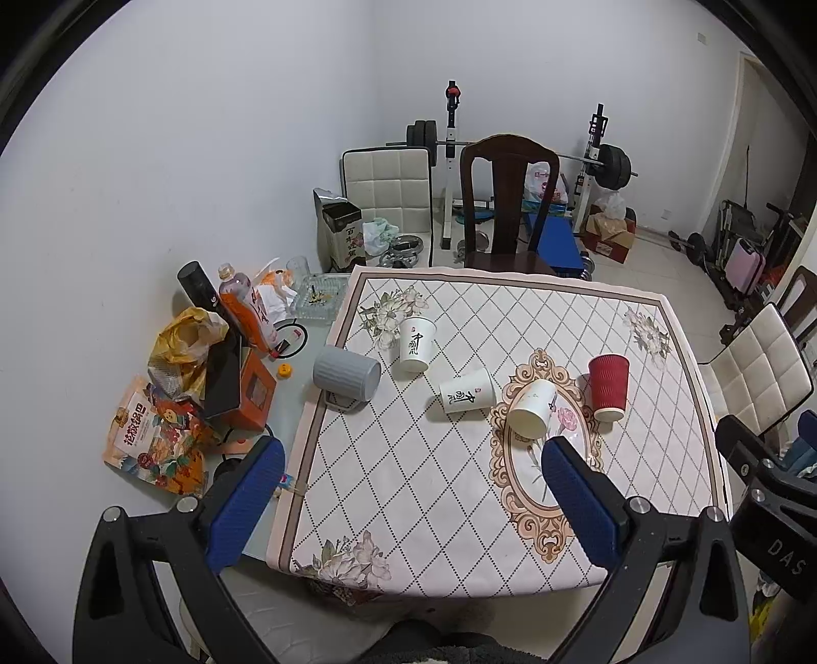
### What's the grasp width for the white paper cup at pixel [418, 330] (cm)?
approx. 6.1cm

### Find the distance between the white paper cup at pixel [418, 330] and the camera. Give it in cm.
approx. 57.6cm

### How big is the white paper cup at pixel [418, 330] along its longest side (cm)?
approx. 10.2cm

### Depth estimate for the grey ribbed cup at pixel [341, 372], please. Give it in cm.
approx. 51.8cm

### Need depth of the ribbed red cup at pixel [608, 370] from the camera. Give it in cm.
approx. 48.8cm

